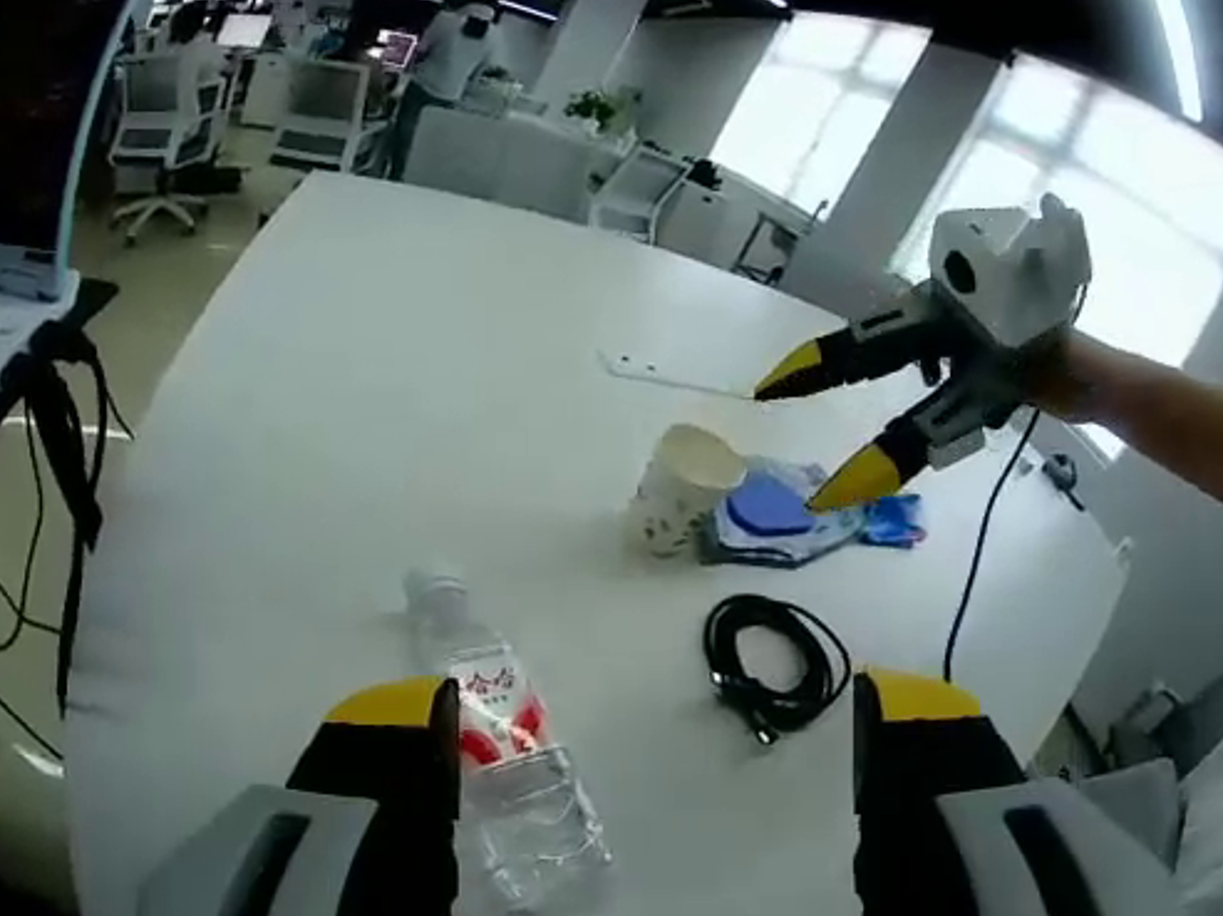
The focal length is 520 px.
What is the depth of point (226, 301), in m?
0.368
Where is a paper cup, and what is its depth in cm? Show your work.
Pixel: (688, 475)
Opposite edges: (643, 546), (716, 437)
Apparent span = √((716 − 643)² + (546 − 437)²) = 131 px
True span ≈ 9.8 cm
Depth = focal length × true span ÷ apparent span = 520 × 9.8 ÷ 131 = 38.9 cm
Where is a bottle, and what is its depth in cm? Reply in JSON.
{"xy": [524, 803], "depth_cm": 17.5}
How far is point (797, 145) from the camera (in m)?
3.445
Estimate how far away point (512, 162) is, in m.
1.008
